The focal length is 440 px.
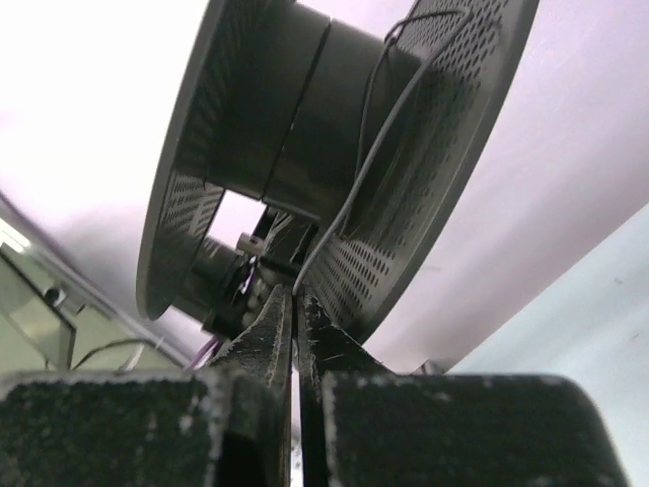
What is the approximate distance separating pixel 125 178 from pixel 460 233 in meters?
0.544

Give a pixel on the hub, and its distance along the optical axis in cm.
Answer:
(310,123), 16.0 cm

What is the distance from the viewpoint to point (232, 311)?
373 mm

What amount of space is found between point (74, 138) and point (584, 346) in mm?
776

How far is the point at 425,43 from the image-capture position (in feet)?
0.510

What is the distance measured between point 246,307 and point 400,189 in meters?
0.262

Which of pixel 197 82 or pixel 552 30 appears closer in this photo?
pixel 197 82

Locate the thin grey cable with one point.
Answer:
[323,241]

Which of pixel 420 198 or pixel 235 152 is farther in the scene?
pixel 235 152

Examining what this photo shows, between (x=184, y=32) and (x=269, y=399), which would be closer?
(x=269, y=399)

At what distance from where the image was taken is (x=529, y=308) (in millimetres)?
638

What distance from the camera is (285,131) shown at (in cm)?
16.1

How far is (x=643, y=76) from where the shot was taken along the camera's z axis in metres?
0.603

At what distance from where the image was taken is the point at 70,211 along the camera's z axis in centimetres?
72.3

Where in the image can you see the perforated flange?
[433,123]

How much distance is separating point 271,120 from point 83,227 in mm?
695

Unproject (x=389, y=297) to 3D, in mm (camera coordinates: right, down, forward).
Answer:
(17, 14, 115)

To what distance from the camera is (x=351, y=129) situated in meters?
0.159

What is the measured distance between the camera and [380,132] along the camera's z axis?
0.493 ft

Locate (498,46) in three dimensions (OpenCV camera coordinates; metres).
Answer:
(0.039, -0.044, 0.099)
